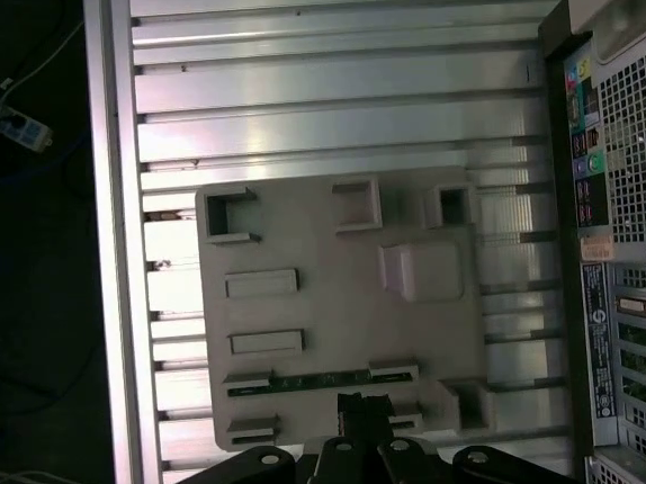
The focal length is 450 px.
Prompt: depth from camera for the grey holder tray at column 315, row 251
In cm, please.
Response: It's about 34.8 cm away.

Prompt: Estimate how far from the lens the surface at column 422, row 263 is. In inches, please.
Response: Approximately 8.3 in.

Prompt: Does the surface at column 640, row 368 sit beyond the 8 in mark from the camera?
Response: Yes.

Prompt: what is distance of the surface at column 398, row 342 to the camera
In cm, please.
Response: It's about 34.6 cm away.

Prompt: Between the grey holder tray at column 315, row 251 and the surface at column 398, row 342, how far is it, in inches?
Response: I get 3.8 in.

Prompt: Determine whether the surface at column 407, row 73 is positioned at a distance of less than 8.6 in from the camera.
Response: No.

